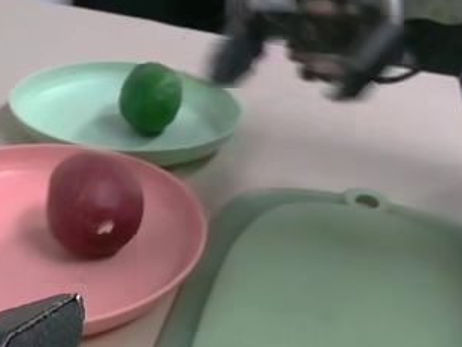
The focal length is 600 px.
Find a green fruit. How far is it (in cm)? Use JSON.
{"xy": [152, 98], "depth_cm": 49.0}
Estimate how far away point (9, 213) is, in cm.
38.2
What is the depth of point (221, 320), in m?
0.32
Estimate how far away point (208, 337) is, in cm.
31.3
